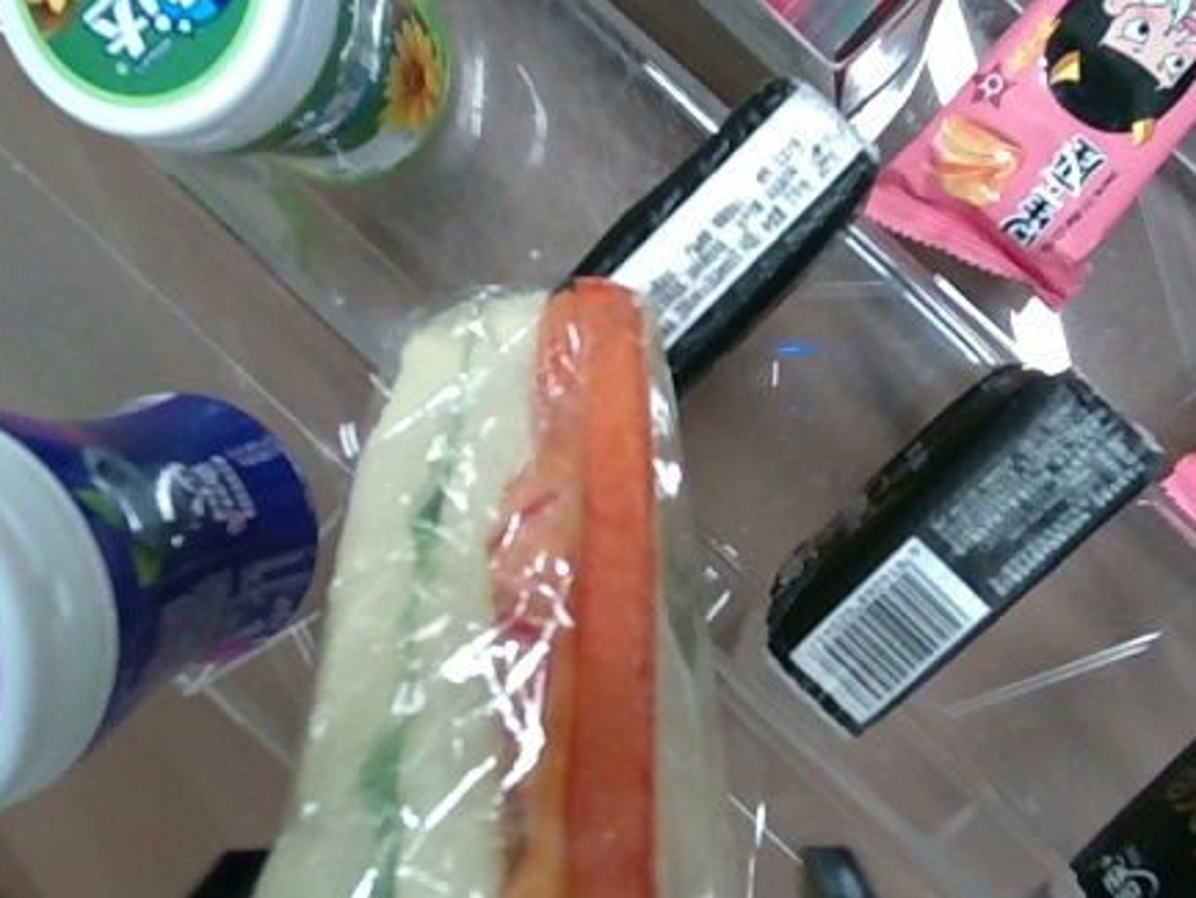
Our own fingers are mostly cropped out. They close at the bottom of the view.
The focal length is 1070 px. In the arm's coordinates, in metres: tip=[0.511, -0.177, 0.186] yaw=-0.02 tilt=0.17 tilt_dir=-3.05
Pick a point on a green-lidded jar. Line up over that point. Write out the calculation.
Green-lidded jar: at (189, 1)
Going straight down, the gripper lands at: (547, 872)
Gap right in the image ≈ -0.059 m
Gap up in the image ≈ 0.132 m
Image right, in the arm's axes = (cos(yaw), sin(yaw)) = (cos(-0.02), sin(-0.02)) = (1.000, -0.020)
Image up, in the arm's axes = (-sin(yaw), cos(yaw)) = (0.020, 1.000)
Move = gap right * image right + gap up * image up = -0.059 * (1.000, -0.020) + 0.132 * (0.020, 1.000) = (-0.056, 0.133) m
Target = tip + move = (0.511, -0.177) + (-0.056, 0.133) = (0.455, -0.044) m
Distance to move = sqrt((-0.056)^2 + 0.133^2) = 0.144 m
Lined up before the move (within 0.02 m)? 0.144 >= 0.02, so no
